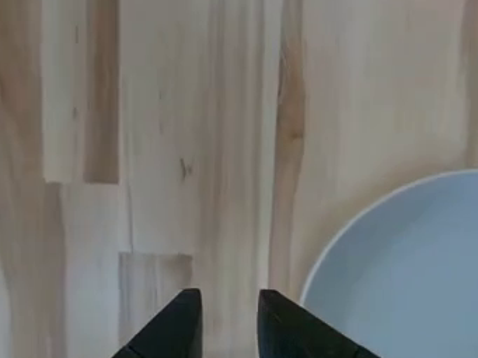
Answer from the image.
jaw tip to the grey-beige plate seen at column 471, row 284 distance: 21.2 cm
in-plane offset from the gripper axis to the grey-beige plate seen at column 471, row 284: right: 14.9 cm, down: 6.2 cm
